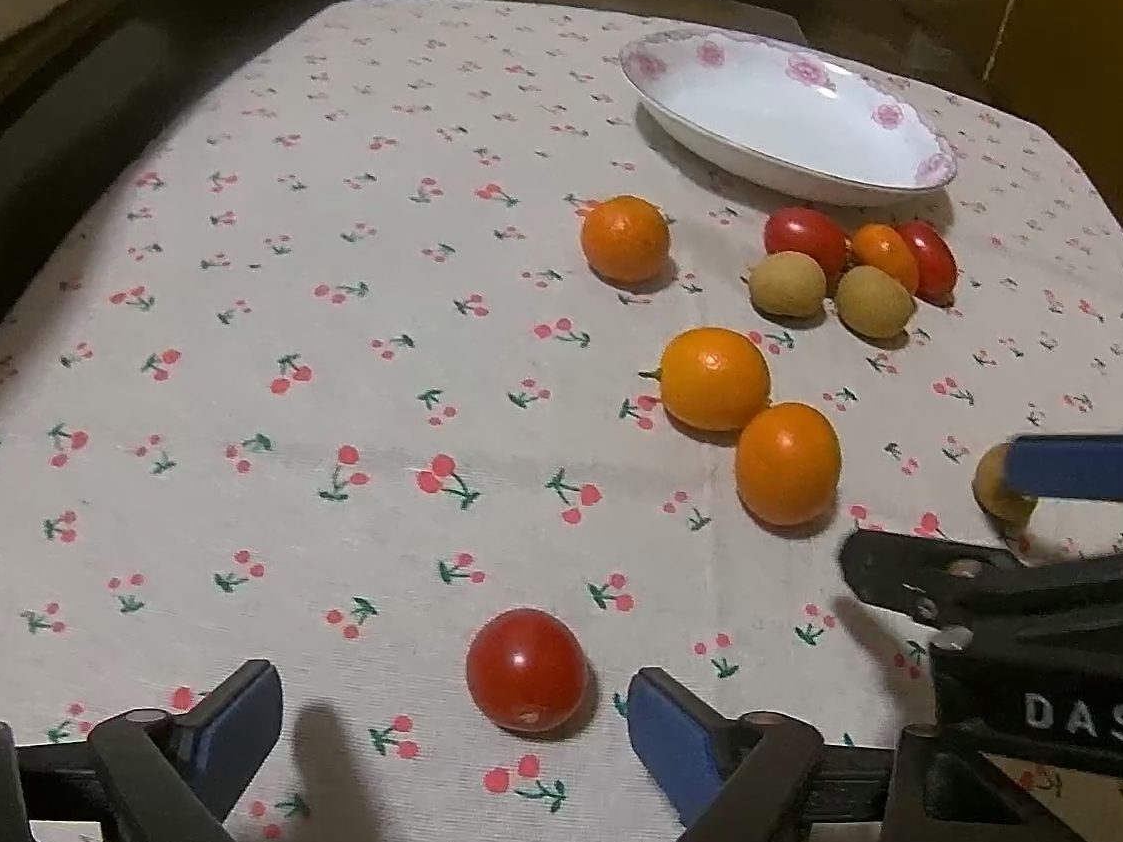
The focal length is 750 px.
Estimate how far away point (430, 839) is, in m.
0.17
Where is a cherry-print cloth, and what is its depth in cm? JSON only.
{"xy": [263, 394], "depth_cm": 23.9}
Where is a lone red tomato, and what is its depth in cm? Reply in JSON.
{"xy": [528, 671], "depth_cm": 16.6}
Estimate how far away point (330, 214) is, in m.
0.30
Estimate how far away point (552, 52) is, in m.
0.42
